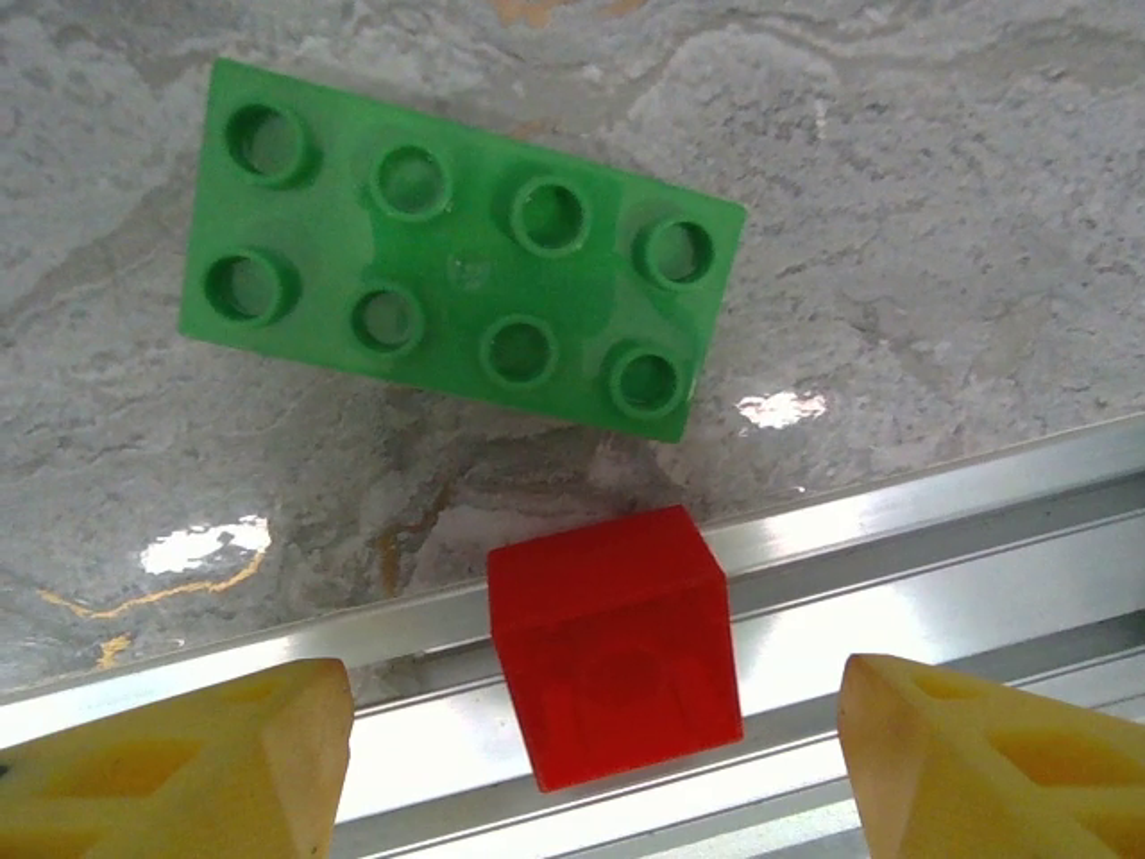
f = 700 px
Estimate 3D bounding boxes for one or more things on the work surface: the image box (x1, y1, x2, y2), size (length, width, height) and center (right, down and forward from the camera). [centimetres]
- red cube: [488, 506, 742, 791]; [3.1, 3.1, 2.3]; [0.6, 3.1, 10.7] cm

